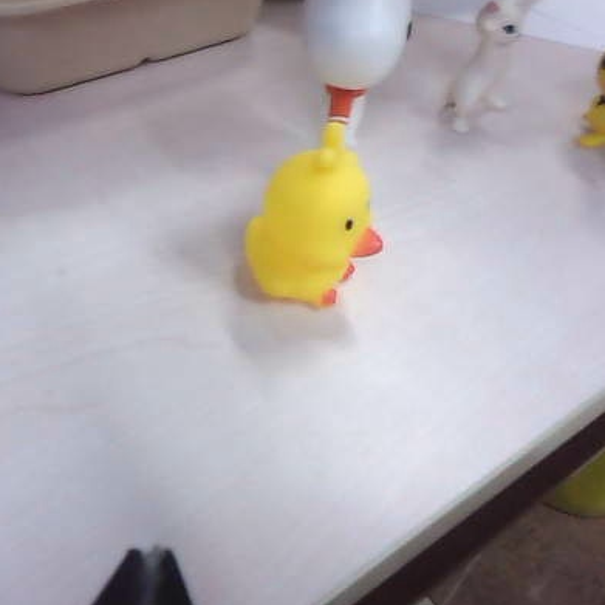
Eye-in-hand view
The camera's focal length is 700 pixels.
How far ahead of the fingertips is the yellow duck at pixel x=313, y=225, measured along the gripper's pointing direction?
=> about 135mm
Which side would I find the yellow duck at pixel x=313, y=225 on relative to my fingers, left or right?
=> right
